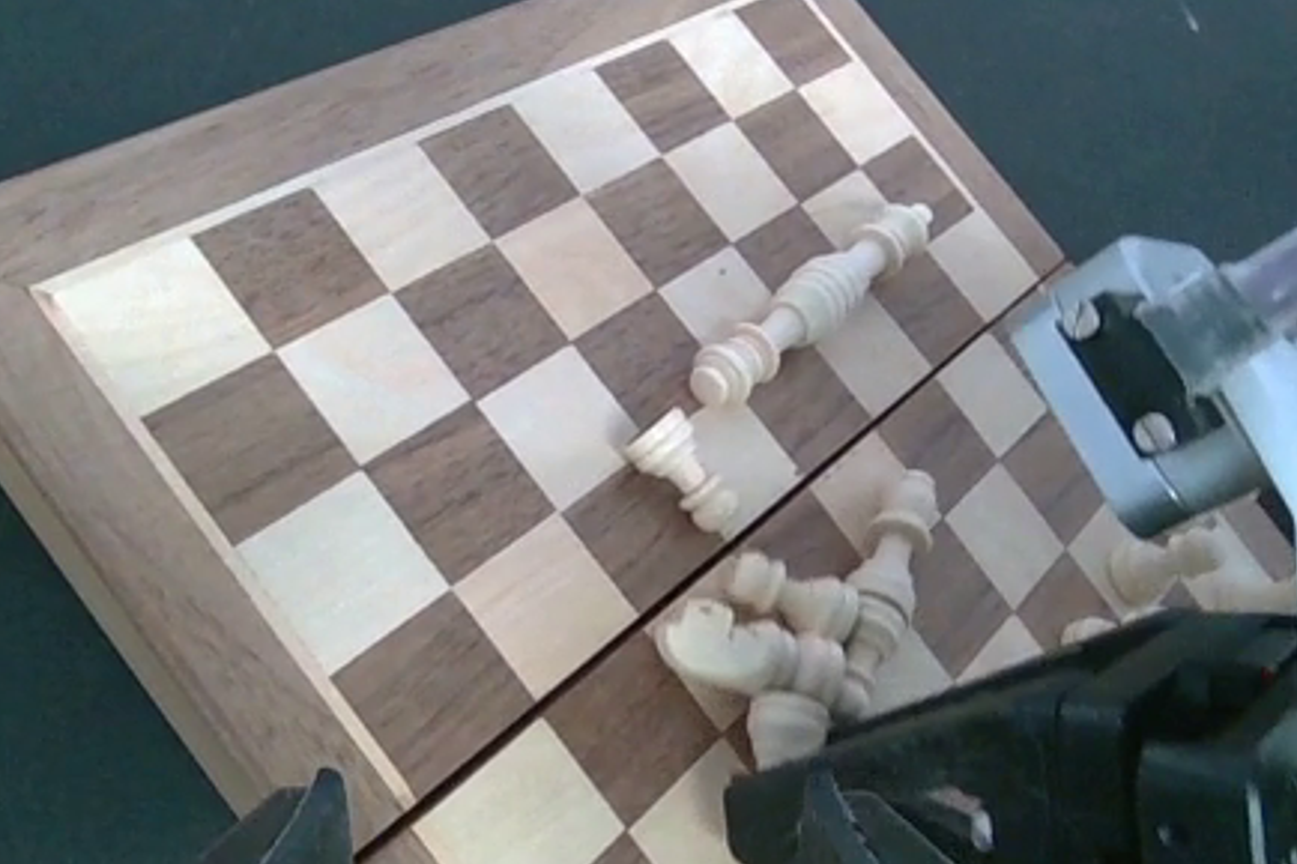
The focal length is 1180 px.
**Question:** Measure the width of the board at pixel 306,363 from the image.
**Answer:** 141 mm

